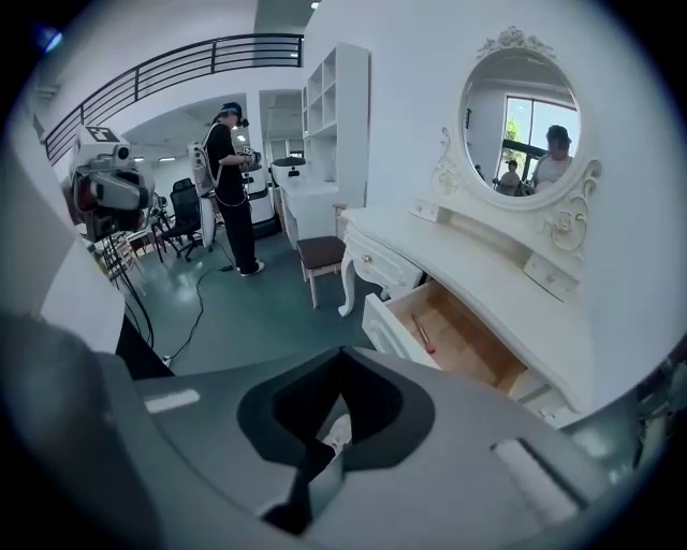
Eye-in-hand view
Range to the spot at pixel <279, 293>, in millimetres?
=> That's 1330 mm.
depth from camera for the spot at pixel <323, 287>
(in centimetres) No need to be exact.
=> About 141 cm.
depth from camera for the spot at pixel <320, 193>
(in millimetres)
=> Depth: 1131 mm.
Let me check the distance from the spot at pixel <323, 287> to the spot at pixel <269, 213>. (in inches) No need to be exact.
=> About 62 in apart.
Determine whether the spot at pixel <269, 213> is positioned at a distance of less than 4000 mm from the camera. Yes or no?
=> yes
